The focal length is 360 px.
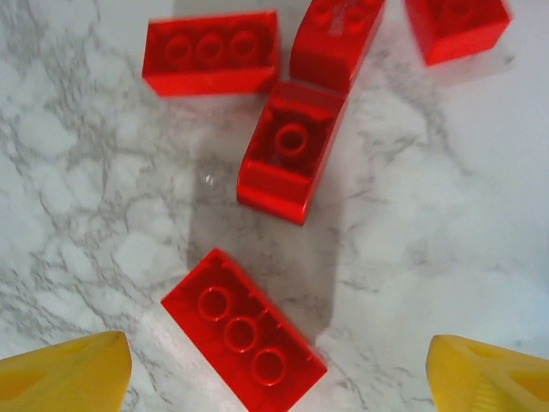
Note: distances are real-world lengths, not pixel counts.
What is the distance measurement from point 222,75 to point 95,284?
0.12 m

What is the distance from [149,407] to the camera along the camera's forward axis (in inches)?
6.14

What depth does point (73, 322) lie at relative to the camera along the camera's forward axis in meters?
0.17

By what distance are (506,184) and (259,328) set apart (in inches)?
4.84

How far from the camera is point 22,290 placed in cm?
17.8

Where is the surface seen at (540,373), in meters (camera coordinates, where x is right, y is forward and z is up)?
(0.052, 0.069, -0.033)

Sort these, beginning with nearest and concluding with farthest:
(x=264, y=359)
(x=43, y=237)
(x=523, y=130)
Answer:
1. (x=264, y=359)
2. (x=523, y=130)
3. (x=43, y=237)

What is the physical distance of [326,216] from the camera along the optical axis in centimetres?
16.4

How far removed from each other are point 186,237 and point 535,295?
153mm

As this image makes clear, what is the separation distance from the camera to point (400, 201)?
0.16 meters

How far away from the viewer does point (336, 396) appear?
0.15 m

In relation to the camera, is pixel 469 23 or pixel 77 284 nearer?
pixel 469 23

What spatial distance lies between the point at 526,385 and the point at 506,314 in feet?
0.29

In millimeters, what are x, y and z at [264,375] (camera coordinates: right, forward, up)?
(-4, 132, -63)

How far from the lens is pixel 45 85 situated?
0.21 metres

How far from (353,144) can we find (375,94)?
0.03 meters

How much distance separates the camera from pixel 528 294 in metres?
0.14

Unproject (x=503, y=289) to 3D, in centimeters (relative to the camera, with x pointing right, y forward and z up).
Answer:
(9.5, 14.6, -3.4)

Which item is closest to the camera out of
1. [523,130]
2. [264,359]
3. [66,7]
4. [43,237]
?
[264,359]

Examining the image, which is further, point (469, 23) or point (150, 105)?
point (150, 105)

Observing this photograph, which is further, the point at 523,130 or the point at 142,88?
the point at 142,88

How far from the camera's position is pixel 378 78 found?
0.18 meters
